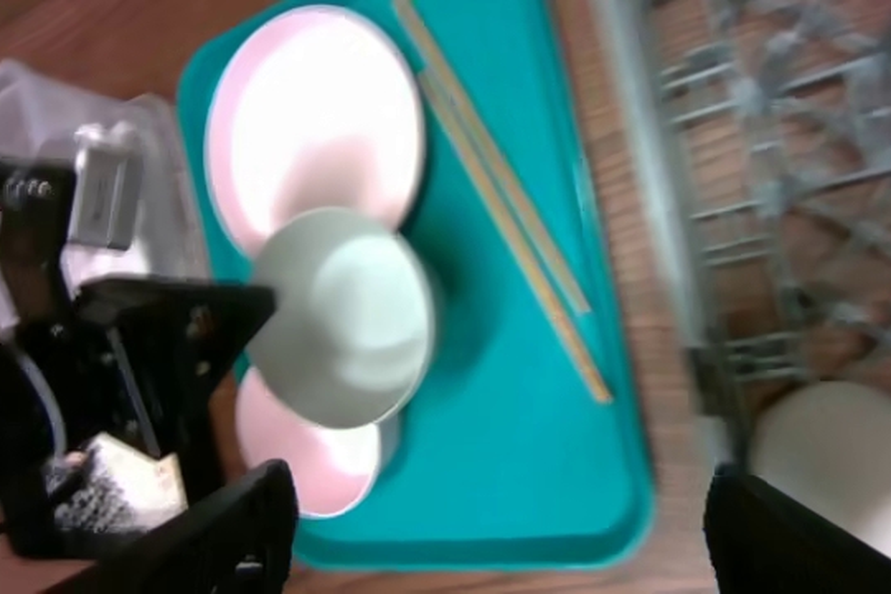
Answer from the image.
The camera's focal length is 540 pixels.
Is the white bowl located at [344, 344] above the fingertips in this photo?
yes
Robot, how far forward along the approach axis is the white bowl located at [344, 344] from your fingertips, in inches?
8.6 inches
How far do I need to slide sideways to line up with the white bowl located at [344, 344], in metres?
0.098 metres to the left
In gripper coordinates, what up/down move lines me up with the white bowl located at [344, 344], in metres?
0.095 metres down
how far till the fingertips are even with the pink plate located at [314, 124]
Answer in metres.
0.330 metres
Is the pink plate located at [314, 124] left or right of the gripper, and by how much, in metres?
0.136 metres to the left
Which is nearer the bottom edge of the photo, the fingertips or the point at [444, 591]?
the point at [444, 591]
